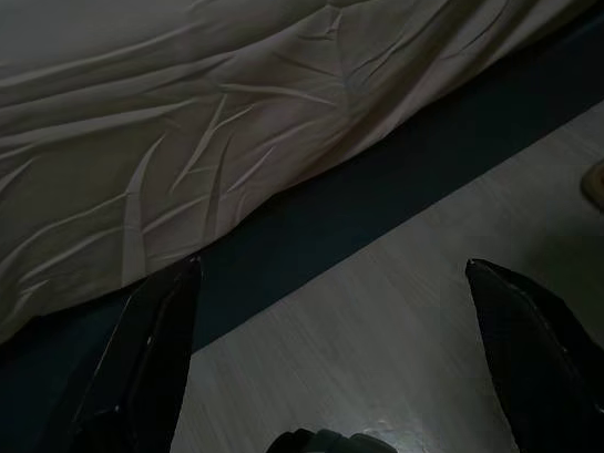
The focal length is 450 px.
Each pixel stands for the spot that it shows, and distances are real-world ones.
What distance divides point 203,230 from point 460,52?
26.8 centimetres

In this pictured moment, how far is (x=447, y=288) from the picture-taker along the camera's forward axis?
58.1 centimetres

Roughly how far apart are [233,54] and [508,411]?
25.3 cm

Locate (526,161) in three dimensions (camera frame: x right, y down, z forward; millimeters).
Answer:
(328, -96, 658)

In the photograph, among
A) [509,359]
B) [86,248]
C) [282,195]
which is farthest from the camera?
[282,195]

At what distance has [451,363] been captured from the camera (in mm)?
537

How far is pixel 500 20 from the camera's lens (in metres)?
0.392

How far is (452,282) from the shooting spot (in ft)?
1.912

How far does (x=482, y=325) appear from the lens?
0.349 feet

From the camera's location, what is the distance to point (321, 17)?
0.299 m

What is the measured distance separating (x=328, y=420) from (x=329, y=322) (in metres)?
0.113

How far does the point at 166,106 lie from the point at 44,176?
0.275 feet

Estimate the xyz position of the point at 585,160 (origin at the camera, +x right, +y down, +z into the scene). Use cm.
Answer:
(40.6, -9.5, 64.6)

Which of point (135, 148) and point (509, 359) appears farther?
point (135, 148)

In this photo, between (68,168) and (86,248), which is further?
(86,248)

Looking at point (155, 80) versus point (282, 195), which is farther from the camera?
point (282, 195)

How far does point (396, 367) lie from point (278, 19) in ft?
1.359

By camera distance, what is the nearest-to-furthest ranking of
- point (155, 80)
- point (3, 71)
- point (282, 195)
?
point (3, 71) < point (155, 80) < point (282, 195)

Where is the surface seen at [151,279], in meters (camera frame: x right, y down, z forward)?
(-0.032, 0.011, 0.096)

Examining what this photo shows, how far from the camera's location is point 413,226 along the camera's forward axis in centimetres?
62.8

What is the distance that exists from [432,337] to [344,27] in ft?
1.271

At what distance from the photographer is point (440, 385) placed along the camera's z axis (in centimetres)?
52.6

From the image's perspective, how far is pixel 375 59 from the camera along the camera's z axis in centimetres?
34.4
